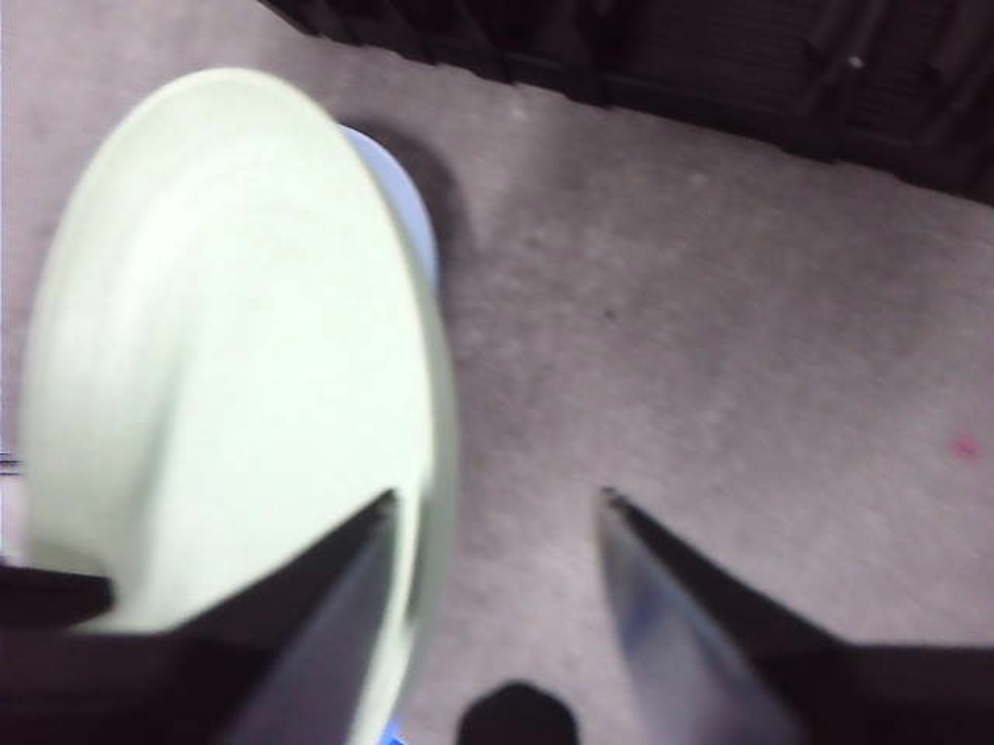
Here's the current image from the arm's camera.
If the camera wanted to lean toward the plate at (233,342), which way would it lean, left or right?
Left
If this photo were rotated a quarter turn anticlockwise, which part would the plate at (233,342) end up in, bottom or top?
Bottom
